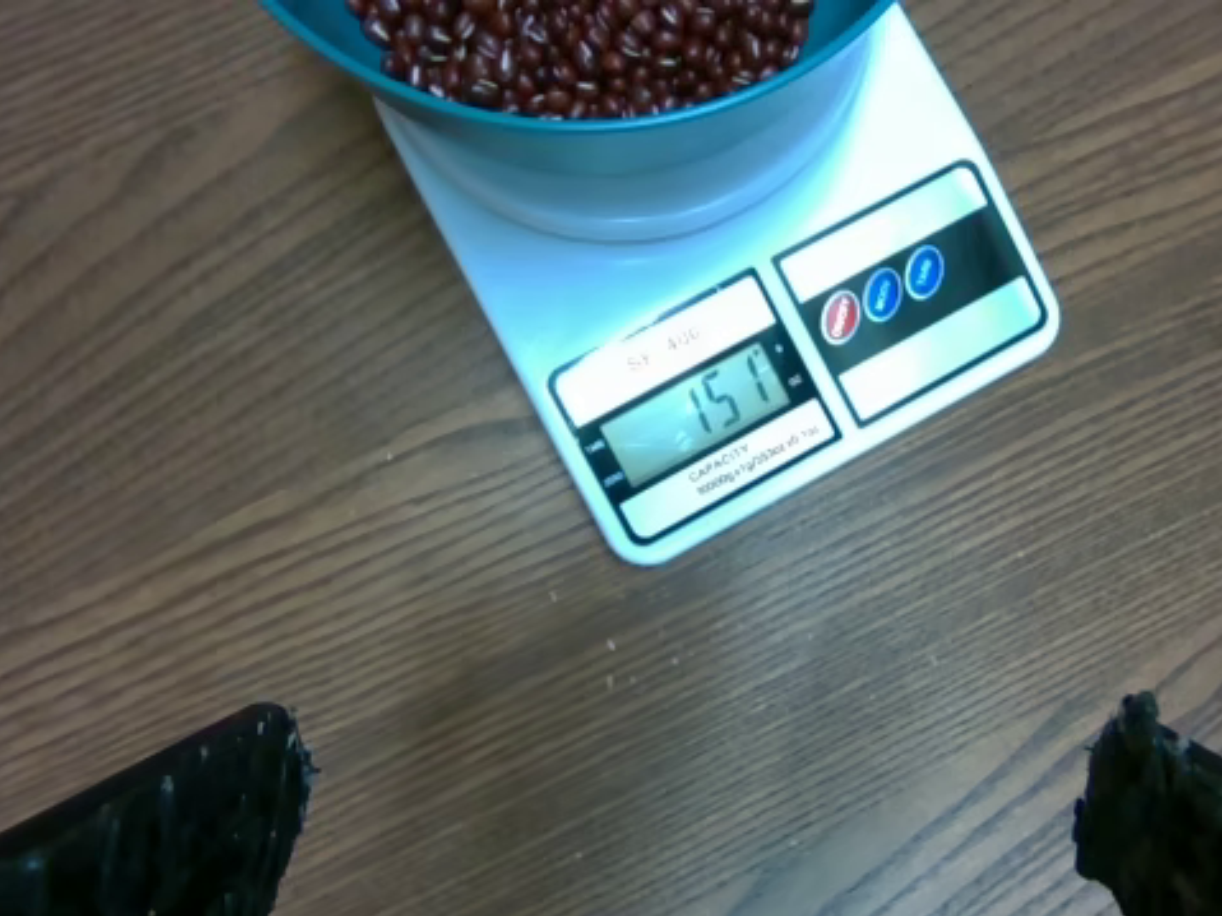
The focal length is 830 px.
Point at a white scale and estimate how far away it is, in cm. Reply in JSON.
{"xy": [748, 307], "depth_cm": 23.7}
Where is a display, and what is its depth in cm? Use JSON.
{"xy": [725, 396], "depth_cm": 23.8}
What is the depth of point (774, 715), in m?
0.248
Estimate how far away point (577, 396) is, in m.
0.233
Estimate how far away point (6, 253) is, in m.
0.248
